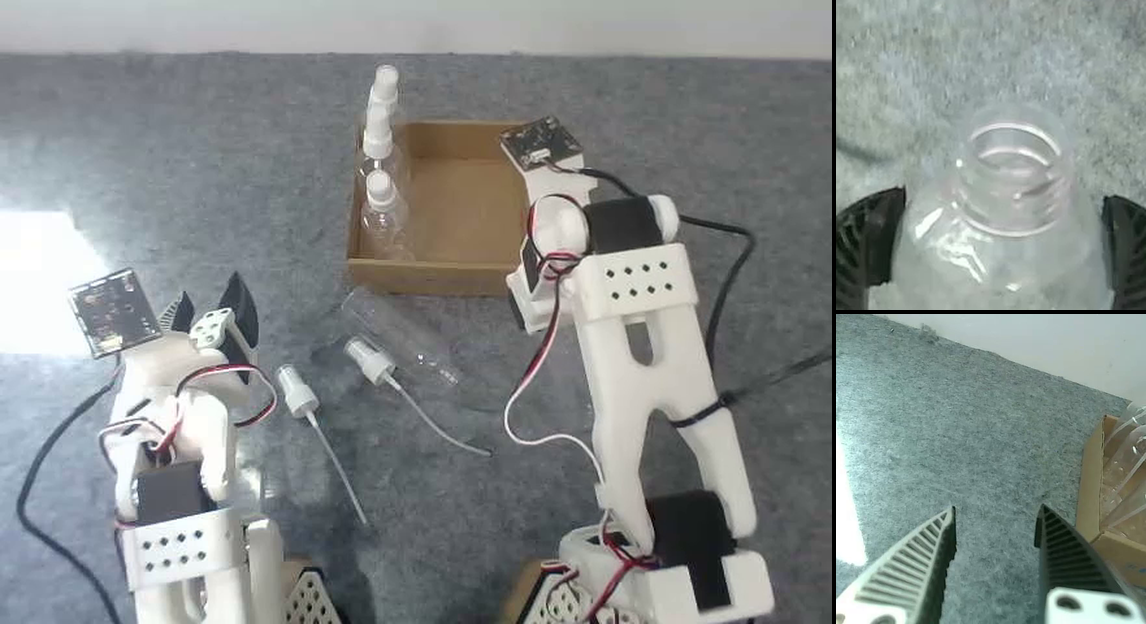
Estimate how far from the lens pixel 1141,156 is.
Approx. 23.9 cm

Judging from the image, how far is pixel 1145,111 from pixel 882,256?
Approx. 14.2 cm

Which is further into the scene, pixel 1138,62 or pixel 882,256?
Pixel 1138,62

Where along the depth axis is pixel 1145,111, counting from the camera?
Approx. 23.4 cm

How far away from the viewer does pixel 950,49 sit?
Approx. 22.5 cm

